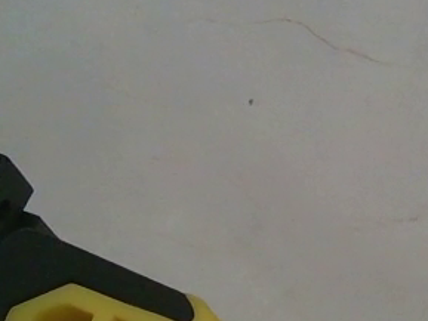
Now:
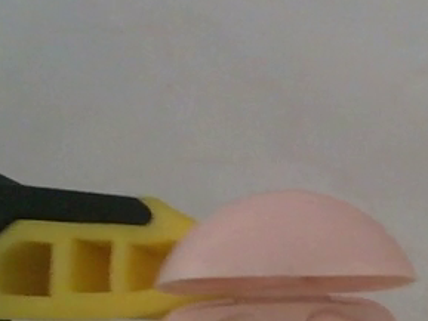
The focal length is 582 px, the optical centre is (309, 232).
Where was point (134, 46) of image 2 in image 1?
[133, 111]
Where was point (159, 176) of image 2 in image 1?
[119, 236]
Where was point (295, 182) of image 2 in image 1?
[243, 283]
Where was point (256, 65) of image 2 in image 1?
[240, 168]
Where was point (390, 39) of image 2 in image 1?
[360, 185]
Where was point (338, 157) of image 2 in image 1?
[288, 273]
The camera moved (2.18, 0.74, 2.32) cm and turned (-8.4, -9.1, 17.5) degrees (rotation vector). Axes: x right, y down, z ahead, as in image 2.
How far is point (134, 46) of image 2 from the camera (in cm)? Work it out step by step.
In image 1: (133, 111)
Lens distortion: small
Corrected for the turn = (133, 111) rotated by (8.4, 9.1, -17.5) degrees = (184, 72)
Disparity in x = 184 - 134 = 50 px
Pixels from centre = 184 - 309 = -125 px
Depth = (focal length * move right - pixels from centre * move ahead) / disparity = (582 * 2.18 - (-125) * 2.32) / 50 = (1268.76 - (-290)) / 50 = 1558.76 / 50 = 31.2 cm
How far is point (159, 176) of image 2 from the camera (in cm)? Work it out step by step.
In image 1: (119, 236)
Lens distortion: small
Corrected for the turn = (119, 236) rotated by (8.4, 9.1, -17.5) degrees = (212, 194)
Disparity in x = 212 - 159 = 53 px
Pixels from centre = 212 - 309 = -97 px
Depth = (focal length * move right - pixels from centre * move ahead) / disparity = (582 * 2.18 - (-97) * 2.32) / 53 = (1268.76 - (-225.04)) / 53 = 1493.8 / 53 = 28.2 cm
